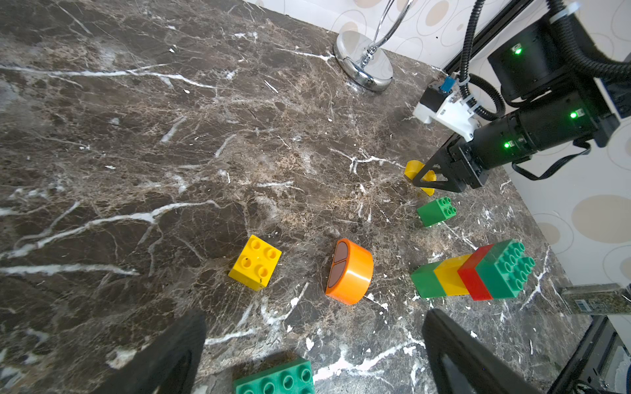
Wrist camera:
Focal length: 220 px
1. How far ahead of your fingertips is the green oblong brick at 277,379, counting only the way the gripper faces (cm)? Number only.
3.5
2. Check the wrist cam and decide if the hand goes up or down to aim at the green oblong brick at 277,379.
down
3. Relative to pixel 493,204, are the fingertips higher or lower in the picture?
lower
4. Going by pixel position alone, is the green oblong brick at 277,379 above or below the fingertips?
below
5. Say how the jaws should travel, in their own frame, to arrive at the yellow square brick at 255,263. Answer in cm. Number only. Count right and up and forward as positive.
[-4.9, -4.3, 8.1]
